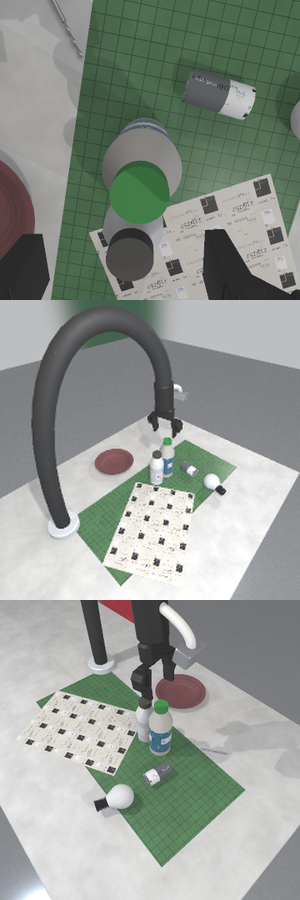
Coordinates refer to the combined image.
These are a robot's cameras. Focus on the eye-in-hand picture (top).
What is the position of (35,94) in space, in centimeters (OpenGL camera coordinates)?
(-11.6, 5.6, -27.6)

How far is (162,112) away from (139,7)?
102 mm

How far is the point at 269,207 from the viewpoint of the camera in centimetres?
30.0

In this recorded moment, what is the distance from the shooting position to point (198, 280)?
31.8cm

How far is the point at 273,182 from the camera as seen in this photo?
0.967 ft

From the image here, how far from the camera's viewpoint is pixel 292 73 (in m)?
0.273

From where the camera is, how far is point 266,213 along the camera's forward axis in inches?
11.87

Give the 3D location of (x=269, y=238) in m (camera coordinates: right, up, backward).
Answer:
(0.136, -0.100, -0.307)

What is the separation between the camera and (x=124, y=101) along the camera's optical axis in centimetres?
27.8

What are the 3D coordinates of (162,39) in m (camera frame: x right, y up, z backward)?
(0.013, 0.108, -0.266)

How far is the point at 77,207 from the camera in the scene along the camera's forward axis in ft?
0.984

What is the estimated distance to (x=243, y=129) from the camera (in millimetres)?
283

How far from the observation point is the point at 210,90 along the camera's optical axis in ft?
0.798
